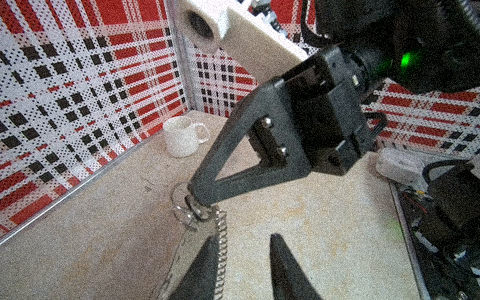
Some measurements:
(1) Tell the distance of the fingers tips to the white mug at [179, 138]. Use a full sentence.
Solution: The distance from the fingertips to the white mug at [179, 138] is 41.6 cm.
